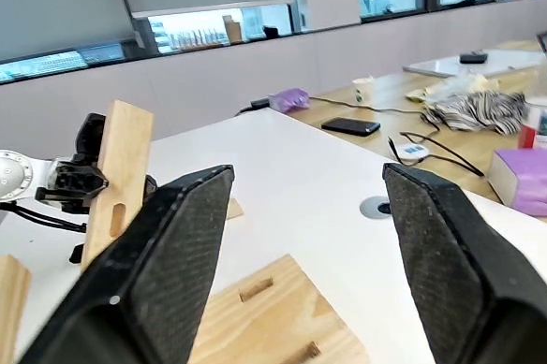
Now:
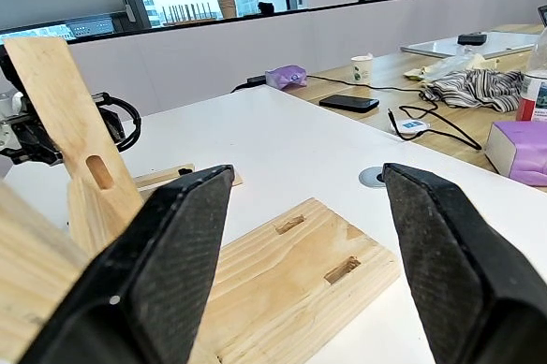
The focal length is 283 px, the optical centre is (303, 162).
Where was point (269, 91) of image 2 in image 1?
[272, 114]
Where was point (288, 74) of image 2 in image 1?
[290, 97]
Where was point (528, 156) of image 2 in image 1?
[531, 187]
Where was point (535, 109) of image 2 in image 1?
[536, 136]
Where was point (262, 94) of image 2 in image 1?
[265, 118]
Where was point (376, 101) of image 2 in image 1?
[378, 125]
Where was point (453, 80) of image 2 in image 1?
[454, 103]
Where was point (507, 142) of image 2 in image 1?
[509, 172]
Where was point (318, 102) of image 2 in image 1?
[320, 125]
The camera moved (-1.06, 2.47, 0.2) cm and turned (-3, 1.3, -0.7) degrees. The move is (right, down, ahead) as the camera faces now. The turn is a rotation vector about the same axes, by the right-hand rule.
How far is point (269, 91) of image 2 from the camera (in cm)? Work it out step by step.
In image 1: (272, 114)
Lens distortion: small
Corrected for the turn = (272, 114) rotated by (3, -1.3, 0.7) degrees = (266, 98)
Parallax in y = 98 - 91 = 7 px, too small to triangulate
Depth: about 103.0 cm
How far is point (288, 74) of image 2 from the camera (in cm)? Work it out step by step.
In image 1: (290, 97)
Lens distortion: small
Corrected for the turn = (290, 97) rotated by (3, -1.3, 0.7) degrees = (284, 81)
Parallax in y = 81 - 74 = 7 px, too small to triangulate
Depth: about 106.4 cm
